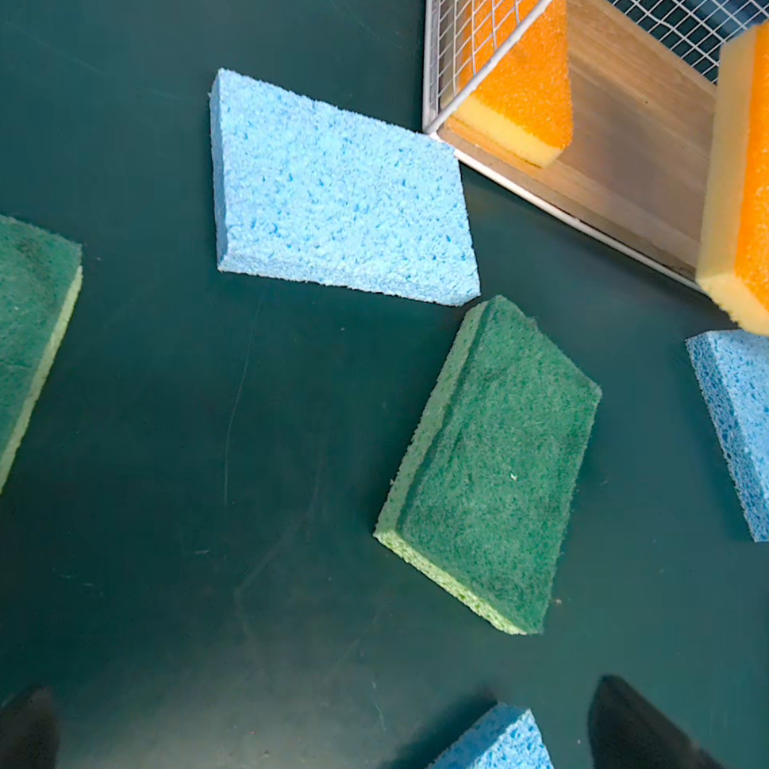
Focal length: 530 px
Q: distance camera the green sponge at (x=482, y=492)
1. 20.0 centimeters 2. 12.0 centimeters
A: 1.
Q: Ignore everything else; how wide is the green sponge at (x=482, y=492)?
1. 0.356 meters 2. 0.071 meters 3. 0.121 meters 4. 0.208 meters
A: 2.
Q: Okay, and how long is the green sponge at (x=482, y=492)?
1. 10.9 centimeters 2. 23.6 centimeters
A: 1.
